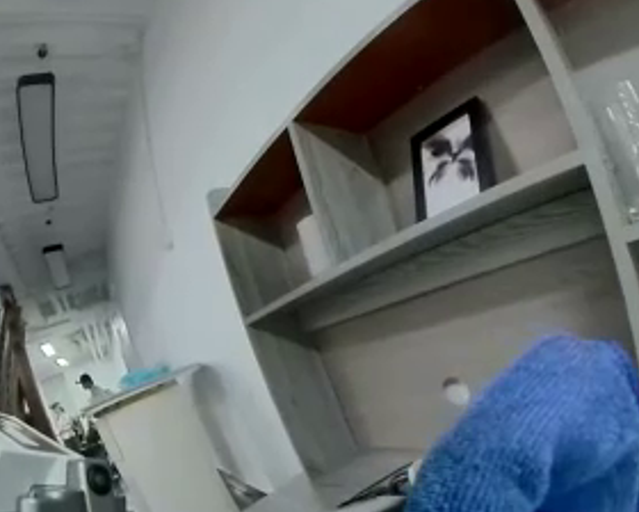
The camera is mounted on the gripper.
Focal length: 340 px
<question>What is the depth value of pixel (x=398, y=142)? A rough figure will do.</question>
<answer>Measured from the camera, pixel (x=398, y=142) is 51 centimeters away.</answer>
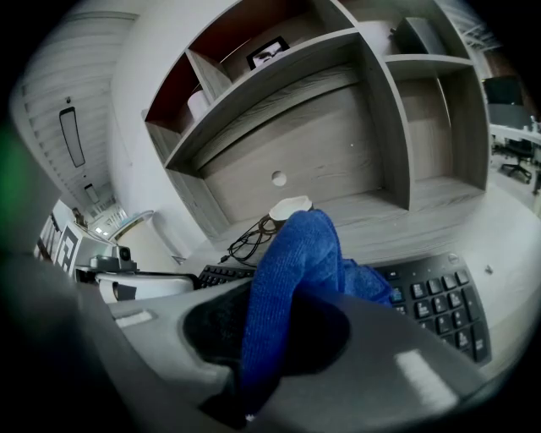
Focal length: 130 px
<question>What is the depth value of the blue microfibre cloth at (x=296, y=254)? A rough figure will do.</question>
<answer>Measured from the camera, the blue microfibre cloth at (x=296, y=254) is 8 centimeters away.</answer>
